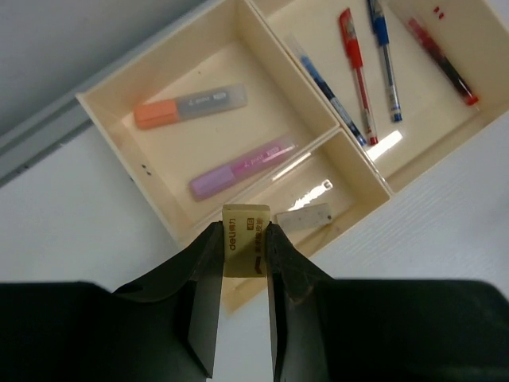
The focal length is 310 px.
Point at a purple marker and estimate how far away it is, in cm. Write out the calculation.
Pixel: (242, 166)
Edges: (191, 193), (294, 142)
Size in pixels = sqrt((294 - 191)^2 + (193 - 142)^2) = 115 px
Real size: about 11.5 cm
Distance = focal length * real size / size in pixels = 310 * 11.5 / 115 = 31.0 cm
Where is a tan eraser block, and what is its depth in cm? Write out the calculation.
Pixel: (247, 251)
Edges: (246, 204), (246, 278)
Size in pixels = 278 - 204 = 74 px
Real size: about 3.3 cm
Distance = focal length * real size / size in pixels = 310 * 3.3 / 74 = 13.8 cm
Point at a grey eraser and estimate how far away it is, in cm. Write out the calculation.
Pixel: (302, 217)
Edges: (301, 209), (306, 229)
Size in pixels = sqrt((306 - 301)^2 + (229 - 209)^2) = 21 px
Real size: about 2.1 cm
Distance = focal length * real size / size in pixels = 310 * 2.1 / 21 = 31.0 cm
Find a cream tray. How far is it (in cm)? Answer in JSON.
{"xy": [231, 60], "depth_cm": 33.1}
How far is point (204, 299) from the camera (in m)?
0.095
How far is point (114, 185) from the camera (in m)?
0.327
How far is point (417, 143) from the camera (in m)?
0.327
